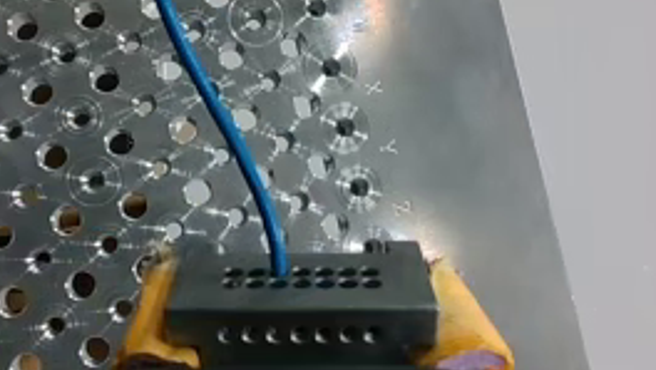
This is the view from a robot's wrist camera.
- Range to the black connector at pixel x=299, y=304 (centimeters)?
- Roughly 10.8 cm.
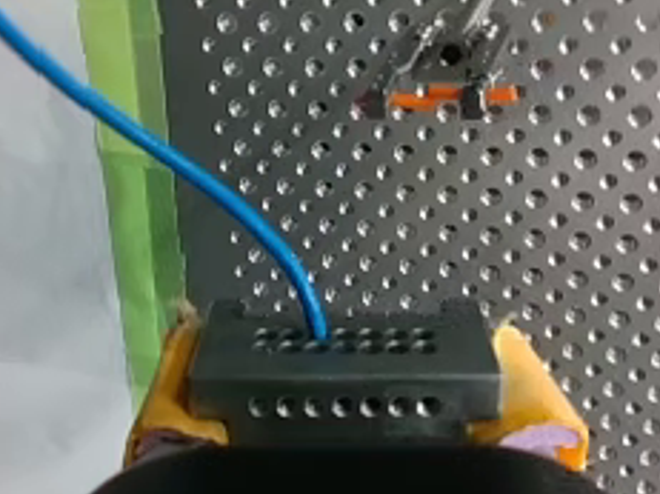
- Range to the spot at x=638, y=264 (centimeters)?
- Roughly 39.2 cm.
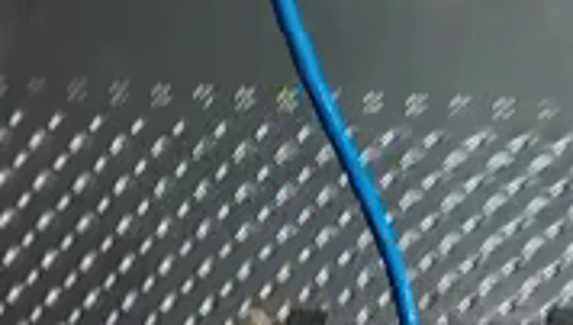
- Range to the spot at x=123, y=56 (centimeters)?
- Roughly 47.1 cm.
